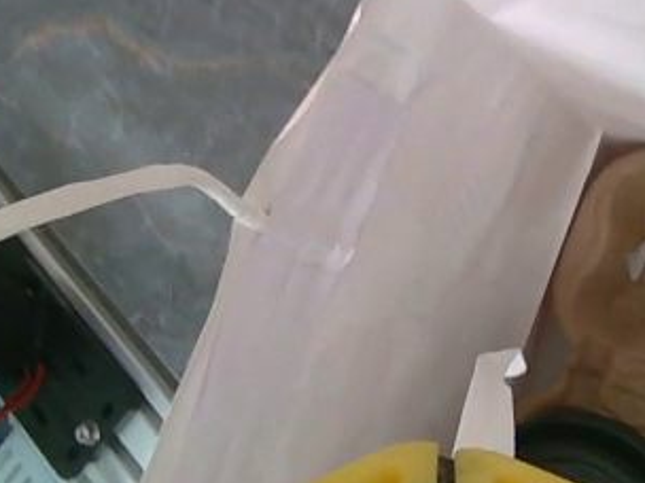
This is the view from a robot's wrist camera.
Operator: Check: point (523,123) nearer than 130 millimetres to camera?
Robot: Nope
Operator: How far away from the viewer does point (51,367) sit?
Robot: About 532 millimetres
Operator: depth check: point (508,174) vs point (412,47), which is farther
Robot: Point (508,174)
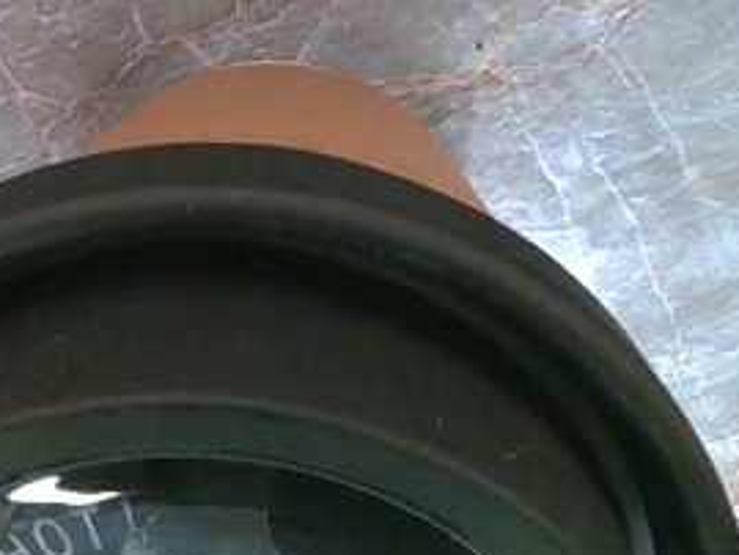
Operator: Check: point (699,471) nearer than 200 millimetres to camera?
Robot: Yep
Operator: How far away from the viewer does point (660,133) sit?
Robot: About 175 millimetres
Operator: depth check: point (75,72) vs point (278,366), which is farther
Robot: Point (75,72)
